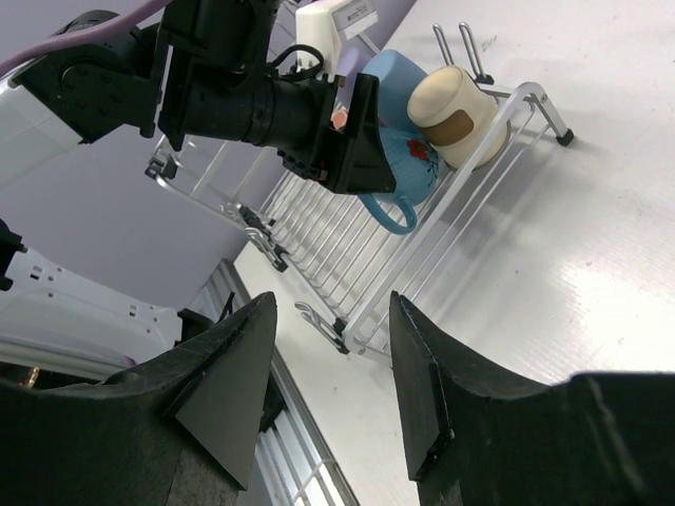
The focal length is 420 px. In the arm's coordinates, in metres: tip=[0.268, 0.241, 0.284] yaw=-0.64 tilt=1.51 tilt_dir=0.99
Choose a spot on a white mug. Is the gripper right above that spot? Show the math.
White mug: pixel (450, 111)
Spot straight below the gripper: (582, 426)
Error right in the picture ≈ 0.003 m
Error up in the picture ≈ 0.249 m
Picture right, in the arm's axes = (cos(yaw), sin(yaw)) = (cos(-0.64), sin(-0.64)) = (0.802, -0.597)
Picture up, in the arm's axes = (-sin(yaw), cos(yaw)) = (0.597, 0.802)
Move = error right * picture right + error up * picture up = 0.003 * (0.802, -0.597) + 0.249 * (0.597, 0.802) = (0.151, 0.198) m
New position = tip + move = (0.268, 0.241) + (0.151, 0.198) = (0.419, 0.439) m
Length of the move = sqrt(0.151^2 + 0.198^2) = 0.249 m
Lined up (within 0.02 m)? 0.249 >= 0.02, so no
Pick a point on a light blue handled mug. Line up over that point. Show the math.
Light blue handled mug: pixel (411, 155)
Spot straight below the gripper: (582, 426)
Error right in the picture ≈ -0.059 m
Error up in the picture ≈ 0.257 m
Picture right, in the arm's axes = (cos(yaw), sin(yaw)) = (cos(-0.64), sin(-0.64)) = (0.802, -0.597)
Picture up, in the arm's axes = (-sin(yaw), cos(yaw)) = (0.597, 0.802)
Move = error right * picture right + error up * picture up = -0.059 * (0.802, -0.597) + 0.257 * (0.597, 0.802) = (0.106, 0.241) m
New position = tip + move = (0.268, 0.241) + (0.106, 0.241) = (0.374, 0.482) m
Length of the move = sqrt(0.106^2 + 0.241^2) = 0.263 m
Lined up before moving (within 0.02 m)? 0.263 >= 0.02, so no
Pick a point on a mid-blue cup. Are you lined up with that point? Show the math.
Mid-blue cup: pixel (399, 76)
Spot straight below the gripper: (582, 426)
Error right in the picture ≈ -0.036 m
Error up in the picture ≈ 0.323 m
Picture right, in the arm's axes = (cos(yaw), sin(yaw)) = (cos(-0.64), sin(-0.64)) = (0.802, -0.597)
Picture up, in the arm's axes = (-sin(yaw), cos(yaw)) = (0.597, 0.802)
Move = error right * picture right + error up * picture up = -0.036 * (0.802, -0.597) + 0.323 * (0.597, 0.802) = (0.164, 0.281) m
New position = tip + move = (0.268, 0.241) + (0.164, 0.281) = (0.432, 0.522) m
Length of the move = sqrt(0.164^2 + 0.281^2) = 0.325 m
Lined up (within 0.02 m)? 0.325 >= 0.02, so no
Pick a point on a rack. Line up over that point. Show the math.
Rack: pixel (345, 258)
Spot straight below the gripper: (582, 426)
Error right in the picture ≈ -0.240 m
Error up in the picture ≈ 0.255 m
Picture right, in the arm's axes = (cos(yaw), sin(yaw)) = (cos(-0.64), sin(-0.64)) = (0.802, -0.597)
Picture up, in the arm's axes = (-sin(yaw), cos(yaw)) = (0.597, 0.802)
Move = error right * picture right + error up * picture up = -0.240 * (0.802, -0.597) + 0.255 * (0.597, 0.802) = (-0.040, 0.348) m
New position = tip + move = (0.268, 0.241) + (-0.040, 0.348) = (0.228, 0.589) m
Length of the move = sqrt((-0.040)^2 + 0.348^2) = 0.350 m
Lined up before moving (within 0.02 m)? 0.350 >= 0.02, so no
